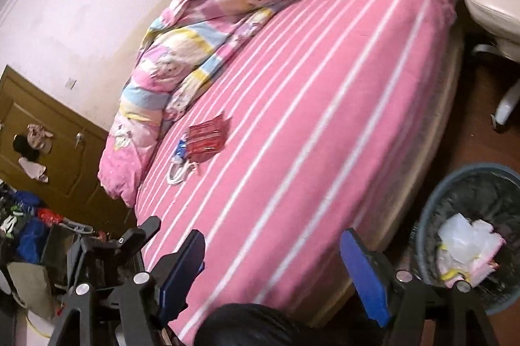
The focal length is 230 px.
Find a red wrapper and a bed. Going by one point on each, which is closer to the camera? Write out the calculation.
Red wrapper: at (206, 139), depth ≈ 48.0 cm
Bed: at (308, 106), depth ≈ 35.1 cm
Depths: 35.1 < 48.0
Closer: bed
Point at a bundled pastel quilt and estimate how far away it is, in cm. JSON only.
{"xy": [199, 37], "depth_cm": 65.2}
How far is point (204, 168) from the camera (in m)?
0.480
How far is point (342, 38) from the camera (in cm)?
37.5
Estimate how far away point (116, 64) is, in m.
1.334
